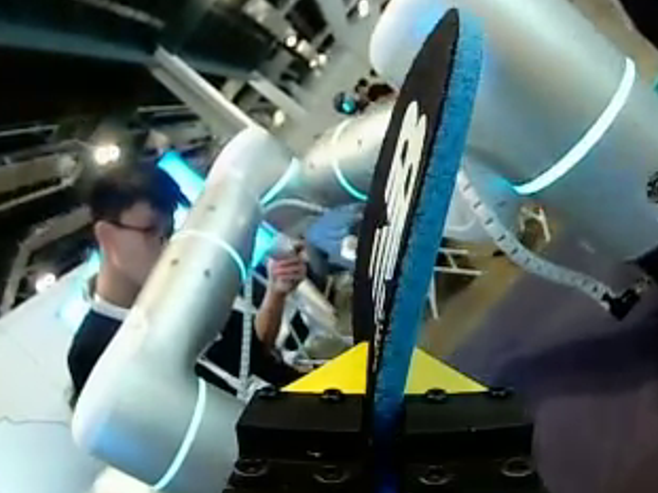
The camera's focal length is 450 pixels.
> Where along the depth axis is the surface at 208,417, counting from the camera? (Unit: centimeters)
around 37 centimeters
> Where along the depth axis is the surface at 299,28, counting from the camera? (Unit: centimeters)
around 702 centimeters
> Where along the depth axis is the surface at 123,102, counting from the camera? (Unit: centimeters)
around 622 centimeters
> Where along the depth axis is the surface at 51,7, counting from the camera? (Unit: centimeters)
around 372 centimeters
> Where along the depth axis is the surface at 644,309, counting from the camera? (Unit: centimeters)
around 55 centimeters
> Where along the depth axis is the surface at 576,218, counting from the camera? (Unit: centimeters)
around 20 centimeters
